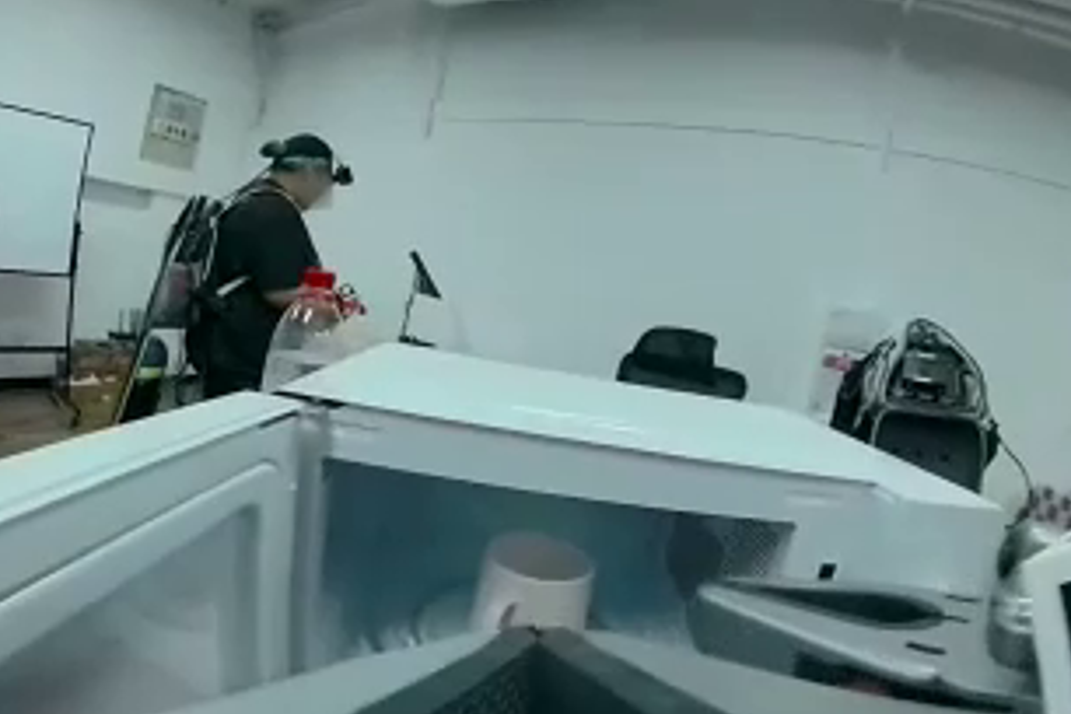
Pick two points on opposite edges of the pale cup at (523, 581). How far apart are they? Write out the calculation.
Actual size ≈ 7.8 cm
Opposite edges: (482, 580), (594, 583)
Size in the image = √((594 − 482)² + (583 − 580)²) = 112 px
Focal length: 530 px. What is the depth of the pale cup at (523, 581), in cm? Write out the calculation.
Depth = focal length × actual size ÷ size in the image = 530 × 7.8 ÷ 112 = 36.9 cm
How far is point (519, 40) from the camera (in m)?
2.92
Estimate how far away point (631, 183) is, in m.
2.68
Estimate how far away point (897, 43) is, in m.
2.07
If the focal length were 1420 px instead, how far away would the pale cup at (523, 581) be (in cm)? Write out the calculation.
Depth = focal length × actual size ÷ size in the image = 1420 × 7.8 ÷ 112 = 98.9 cm
